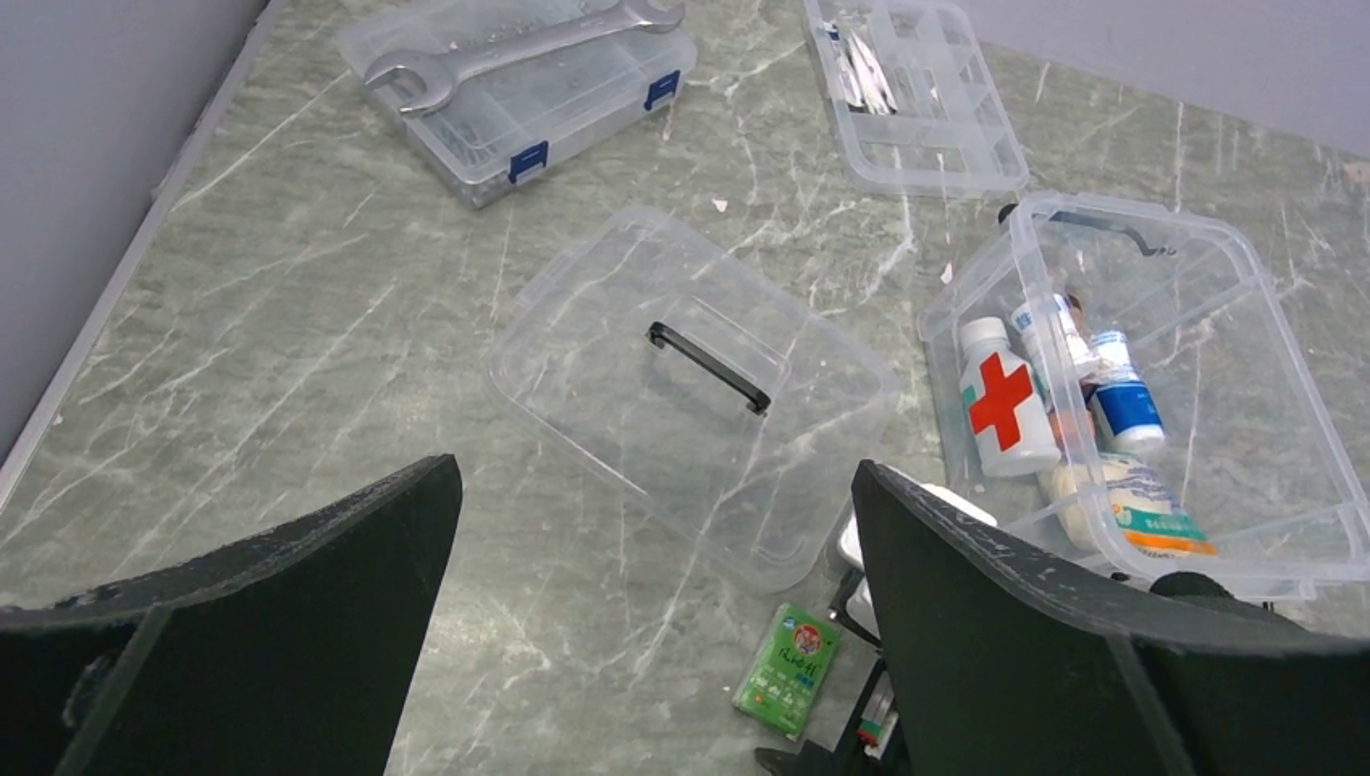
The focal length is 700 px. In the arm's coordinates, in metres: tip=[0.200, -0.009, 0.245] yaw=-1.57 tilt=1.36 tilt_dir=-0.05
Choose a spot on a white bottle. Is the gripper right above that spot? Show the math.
White bottle: at (1005, 411)
Going straight down, the gripper lands at: (558, 630)
Offset right in the picture: about 0.237 m
Offset up in the picture: about 0.122 m
Picture right, in the arm's axes = (cos(yaw), sin(yaw)) = (cos(-1.57), sin(-1.57)) = (0.001, -1.000)
Picture up, in the arm's axes = (-sin(yaw), cos(yaw)) = (1.000, 0.001)
Move = offset right * picture right + offset up * picture up = 0.237 * (0.001, -1.000) + 0.122 * (1.000, 0.001) = (0.122, -0.237) m
New position = tip + move = (0.200, -0.009) + (0.122, -0.237) = (0.322, -0.246) m
Distance to move = sqrt(0.122^2 + (-0.237)^2) = 0.267 m
Lined up (within 0.02 m)? 0.267 >= 0.02, so no
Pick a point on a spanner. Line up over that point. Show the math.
Spanner: at (449, 68)
Going straight down, the gripper lands at: (558, 630)
Offset right in the picture: about -0.102 m
Offset up in the picture: about 0.314 m
Picture right, in the arm's axes = (cos(yaw), sin(yaw)) = (cos(-1.57), sin(-1.57)) = (0.001, -1.000)
Picture up, in the arm's axes = (-sin(yaw), cos(yaw)) = (1.000, 0.001)
Move = offset right * picture right + offset up * picture up = -0.102 * (0.001, -1.000) + 0.314 * (1.000, 0.001) = (0.314, 0.102) m
New position = tip + move = (0.200, -0.009) + (0.314, 0.102) = (0.514, 0.093) m
Distance to move = sqrt(0.314^2 + 0.102^2) = 0.330 m
Already lined up (within 0.02 m)? 0.330 >= 0.02, so no
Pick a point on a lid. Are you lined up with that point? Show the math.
Lid: at (716, 413)
Going straight down, the gripper lands at: (558, 630)
Offset right in the picture: about 0.082 m
Offset up in the picture: about 0.130 m
Picture right, in the arm's axes = (cos(yaw), sin(yaw)) = (cos(-1.57), sin(-1.57)) = (0.001, -1.000)
Picture up, in the arm's axes = (-sin(yaw), cos(yaw)) = (1.000, 0.001)
Move = offset right * picture right + offset up * picture up = 0.082 * (0.001, -1.000) + 0.130 * (1.000, 0.001) = (0.130, -0.082) m
New position = tip + move = (0.200, -0.009) + (0.130, -0.082) = (0.330, -0.091) m
Distance to move = sqrt(0.130^2 + (-0.082)^2) = 0.154 m
Lined up (within 0.02 m)? 0.154 >= 0.02, so no
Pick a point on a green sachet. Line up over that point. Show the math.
Green sachet: at (777, 691)
Going straight down, the gripper lands at: (558, 630)
Offset right in the picture: about 0.110 m
Offset up in the picture: about -0.027 m
Picture right, in the arm's axes = (cos(yaw), sin(yaw)) = (cos(-1.57), sin(-1.57)) = (0.001, -1.000)
Picture up, in the arm's axes = (-sin(yaw), cos(yaw)) = (1.000, 0.001)
Move = offset right * picture right + offset up * picture up = 0.110 * (0.001, -1.000) + (-0.027) * (1.000, 0.001) = (-0.027, -0.110) m
New position = tip + move = (0.200, -0.009) + (-0.027, -0.110) = (0.173, -0.119) m
Distance to move = sqrt((-0.027)^2 + (-0.110)^2) = 0.113 m
Already lined up (within 0.02 m)? 0.113 >= 0.02, so no
